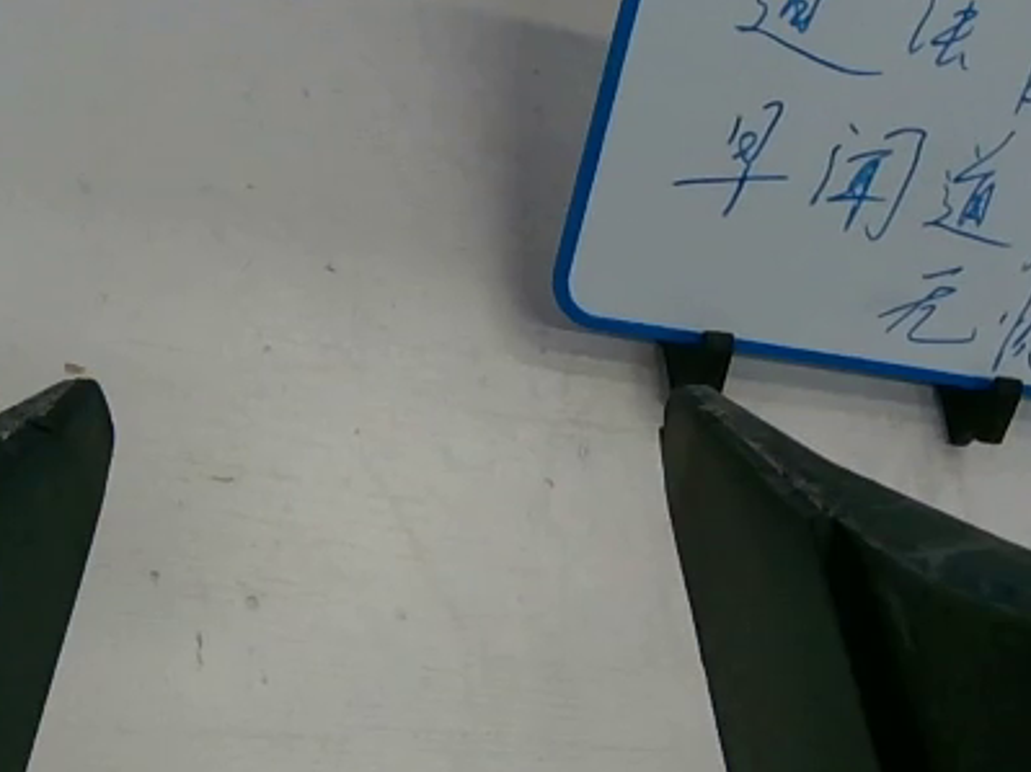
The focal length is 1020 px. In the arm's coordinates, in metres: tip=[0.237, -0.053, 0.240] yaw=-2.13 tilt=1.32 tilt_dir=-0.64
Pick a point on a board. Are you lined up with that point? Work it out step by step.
Board: at (934, 81)
Going straight down, the gripper lands at: (202, 598)
Error right in the image ≈ 0.259 m
Error up in the image ≈ 0.197 m
Image right, in the arm's axes = (cos(yaw), sin(yaw)) = (cos(-2.13), sin(-2.13)) = (-0.531, -0.848)
Image up, in the arm's axes = (-sin(yaw), cos(yaw)) = (0.848, -0.531)
Move = error right × image right + error up × image up = 0.259 × (-0.531, -0.848) + 0.197 × (0.848, -0.531) = (0.030, -0.324) m
New position = tip + move = (0.237, -0.053) + (0.030, -0.324) = (0.267, -0.377) m
Distance to move = √(0.030² + (-0.324)²) = 0.325 m
Lined up (within 0.02 m)? 0.325 ≥ 0.02, so no
